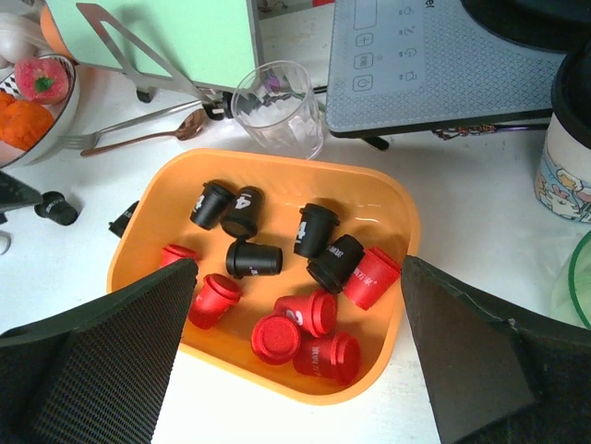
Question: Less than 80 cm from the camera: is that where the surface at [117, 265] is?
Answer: yep

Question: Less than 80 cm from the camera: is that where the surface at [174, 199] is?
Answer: yep

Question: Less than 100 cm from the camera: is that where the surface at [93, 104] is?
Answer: yep

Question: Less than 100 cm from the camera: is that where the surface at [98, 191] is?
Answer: yep

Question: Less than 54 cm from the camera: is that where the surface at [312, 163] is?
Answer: yep

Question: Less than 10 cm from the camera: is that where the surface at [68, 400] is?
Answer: yep

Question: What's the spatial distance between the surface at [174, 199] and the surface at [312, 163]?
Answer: approx 15.1 cm

